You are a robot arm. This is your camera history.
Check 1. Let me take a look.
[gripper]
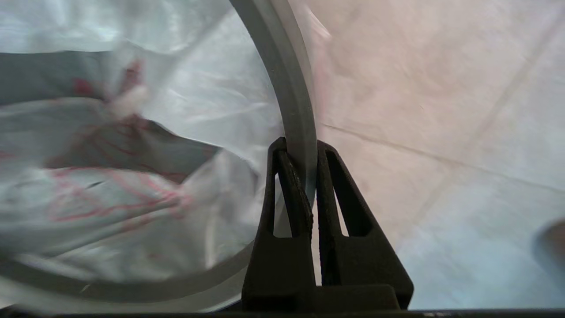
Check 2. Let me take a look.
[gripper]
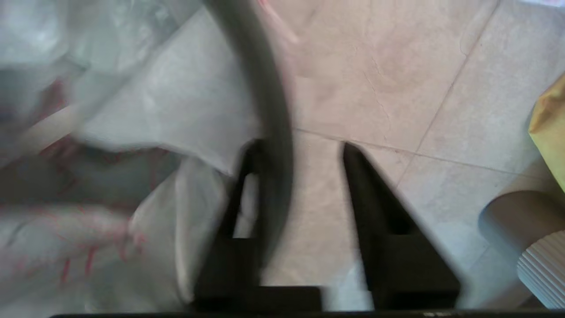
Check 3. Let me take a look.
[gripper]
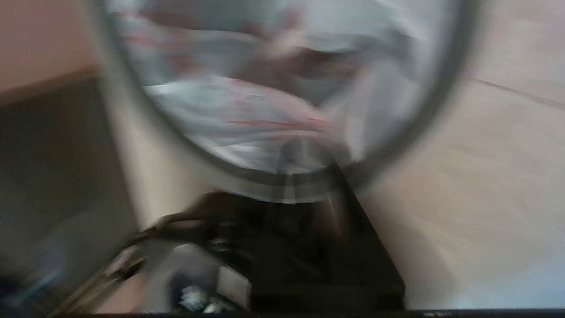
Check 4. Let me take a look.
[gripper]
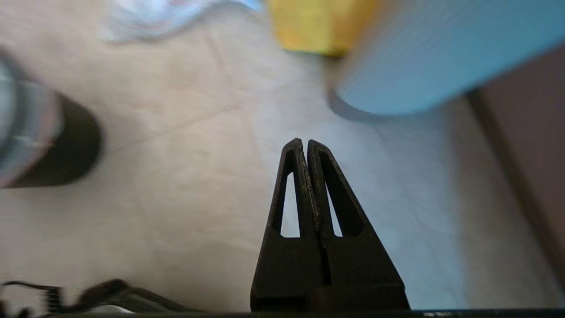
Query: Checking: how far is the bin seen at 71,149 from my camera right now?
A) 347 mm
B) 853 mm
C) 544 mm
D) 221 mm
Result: C
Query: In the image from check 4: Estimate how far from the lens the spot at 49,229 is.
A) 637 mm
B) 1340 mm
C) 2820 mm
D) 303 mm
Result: A
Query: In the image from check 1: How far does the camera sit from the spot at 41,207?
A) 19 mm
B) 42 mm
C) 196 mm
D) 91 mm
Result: C
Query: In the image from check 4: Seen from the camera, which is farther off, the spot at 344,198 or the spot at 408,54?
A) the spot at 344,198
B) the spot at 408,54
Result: B
